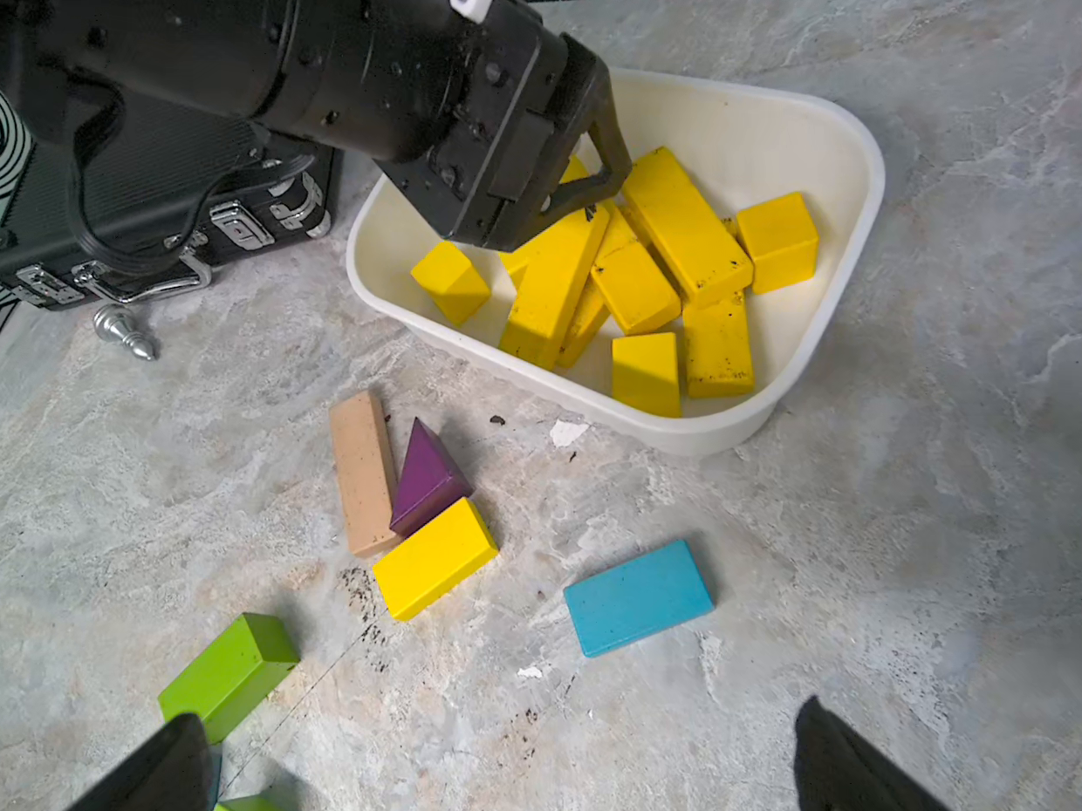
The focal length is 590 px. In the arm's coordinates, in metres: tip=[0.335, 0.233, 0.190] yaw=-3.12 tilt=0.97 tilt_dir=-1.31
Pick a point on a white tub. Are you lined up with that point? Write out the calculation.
White tub: pixel (748, 121)
Where the gripper would land, going straight down: (629, 736)
Gap right in the image ≈ 0.088 m
Gap up in the image ≈ 0.248 m
Image right, in the arm's axes = (cos(yaw), sin(yaw)) = (cos(-3.12), sin(-3.12)) = (-1.000, -0.022)
Image up, in the arm's axes = (-sin(yaw), cos(yaw)) = (0.022, -1.000)
Move = gap right * image right + gap up * image up = 0.088 * (-1.000, -0.022) + 0.248 * (0.022, -1.000) = (-0.083, -0.250) m
New position = tip + move = (0.335, 0.233) + (-0.083, -0.250) = (0.252, -0.017) m
Distance to move = sqrt((-0.083)^2 + (-0.250)^2) = 0.263 m
Lined up (within 0.02 m)? 0.263 >= 0.02, so no
